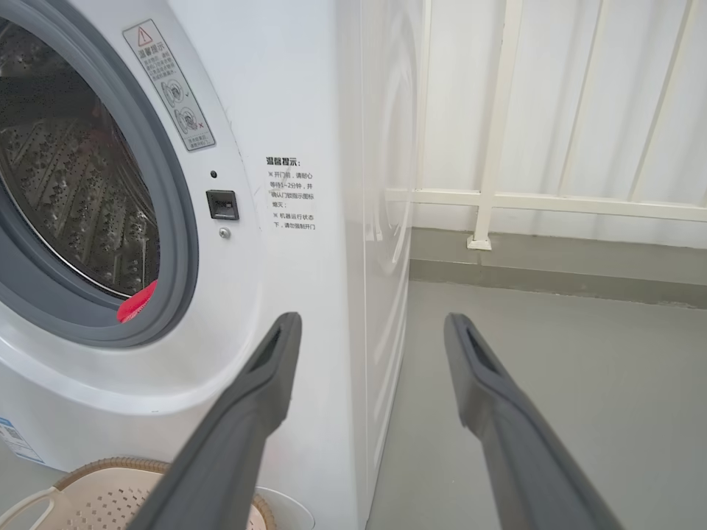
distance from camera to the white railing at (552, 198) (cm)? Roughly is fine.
110cm
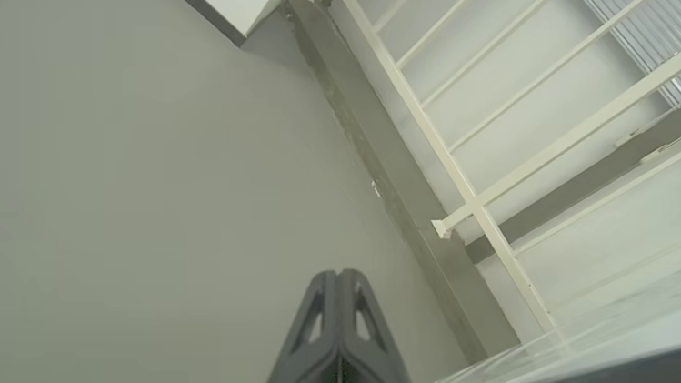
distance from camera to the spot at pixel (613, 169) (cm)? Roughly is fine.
102cm
